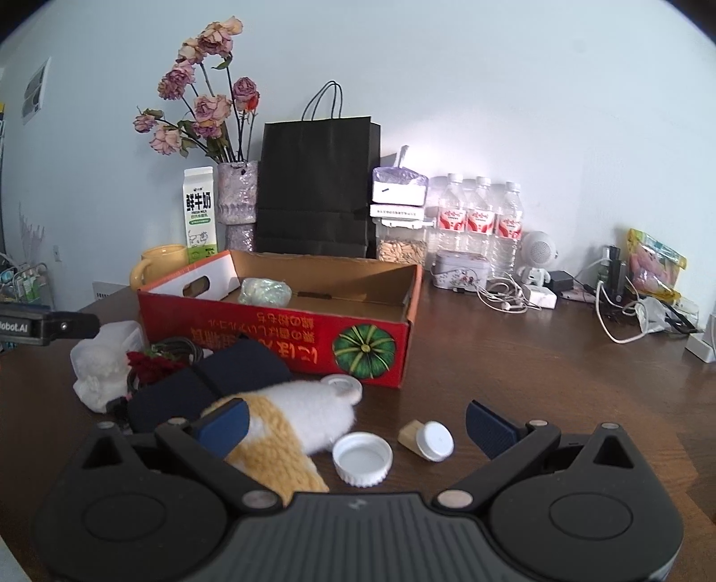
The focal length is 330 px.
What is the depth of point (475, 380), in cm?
34.3
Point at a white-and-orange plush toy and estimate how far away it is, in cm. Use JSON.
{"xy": [291, 421], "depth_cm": 20.1}
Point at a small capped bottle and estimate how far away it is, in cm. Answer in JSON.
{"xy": [428, 439], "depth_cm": 23.3}
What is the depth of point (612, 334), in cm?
46.9
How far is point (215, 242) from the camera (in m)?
0.718
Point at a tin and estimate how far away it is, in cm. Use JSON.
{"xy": [461, 269], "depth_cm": 61.2}
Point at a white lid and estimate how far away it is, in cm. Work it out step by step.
Location: (363, 459)
Endpoints: (332, 459), (393, 459)
Size in the image = 393 - 332 = 61 px
True size ≈ 4.2 cm
Depth = focal length * true size / size in the image = 330 * 4.2 / 61 = 22.7 cm
